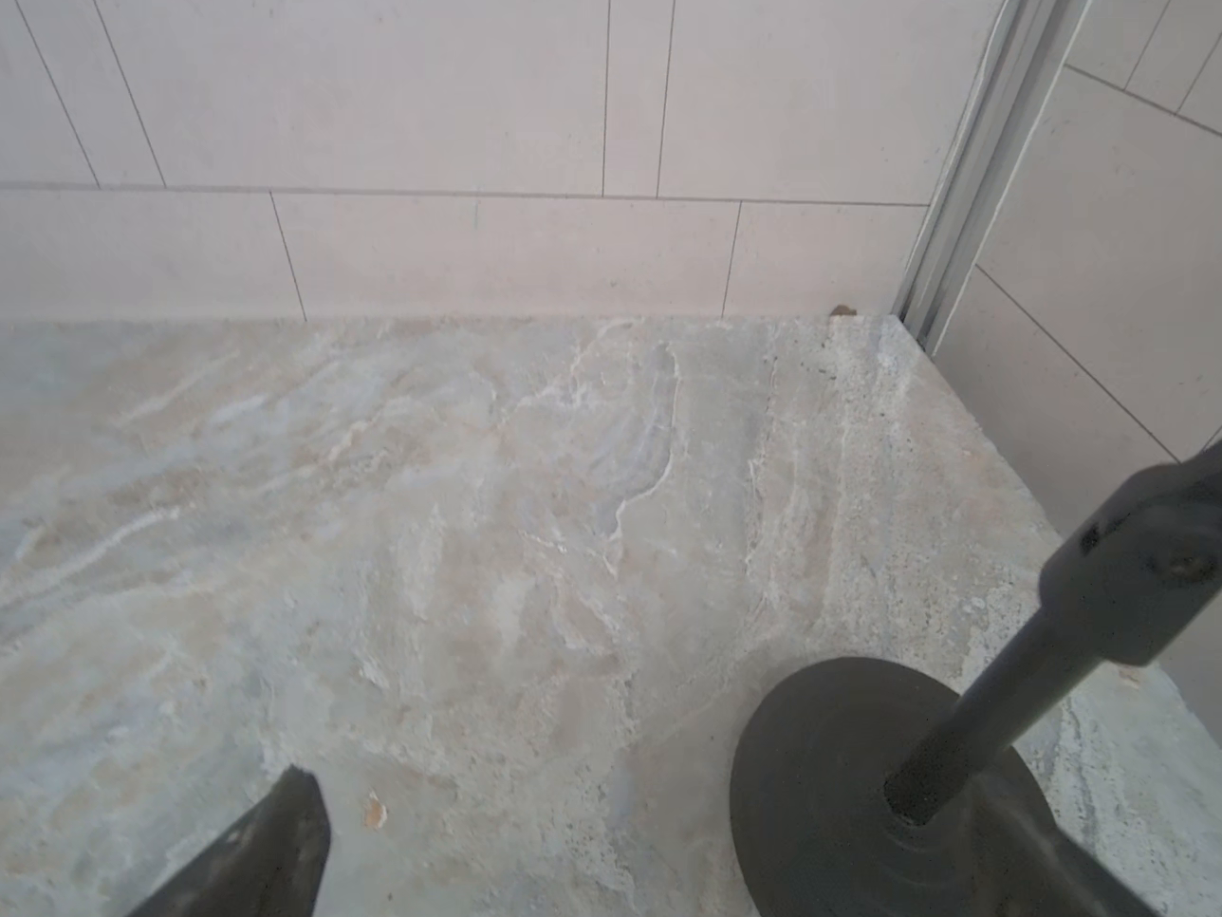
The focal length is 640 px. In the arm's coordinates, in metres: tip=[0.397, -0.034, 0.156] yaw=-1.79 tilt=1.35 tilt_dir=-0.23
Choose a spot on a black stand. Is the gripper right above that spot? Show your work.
Black stand: pixel (860, 802)
Where the gripper would land: below the picture
Gap right in the picture ≈ 0.087 m
Gap up in the picture ≈ 0.059 m
Picture right, in the arm's axes = (cos(yaw), sin(yaw)) = (cos(-1.79), sin(-1.79)) = (-0.217, -0.976)
Picture up, in the arm's axes = (-sin(yaw), cos(yaw)) = (0.976, -0.217)
Move = gap right × picture right + gap up × picture up = 0.087 × (-0.217, -0.976) + 0.059 × (0.976, -0.217) = (0.039, -0.098) m
Target = tip + move = (0.397, -0.034) + (0.039, -0.098) = (0.436, -0.132) m
Distance to move = √(0.039² + (-0.098)²) = 0.105 m
Lined up (within 0.02 m)? 0.105 ≥ 0.02, so no
